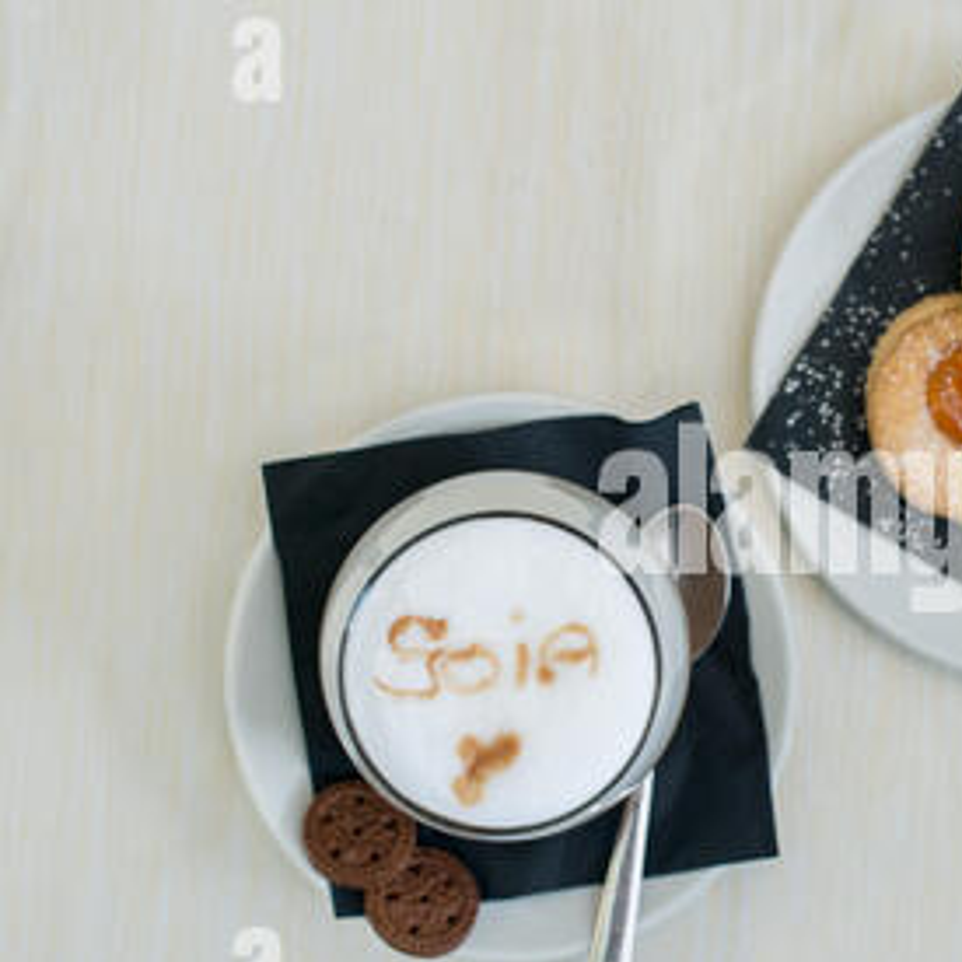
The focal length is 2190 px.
Can the hand, opened 2 inches, get around the chocolate cookie @ (358, 834)?
a) Yes b) No
a)
What depth would a depth sensor at the camera report for the chocolate cookie @ (358, 834)?
a) 13.3 inches b) 21.9 inches
b)
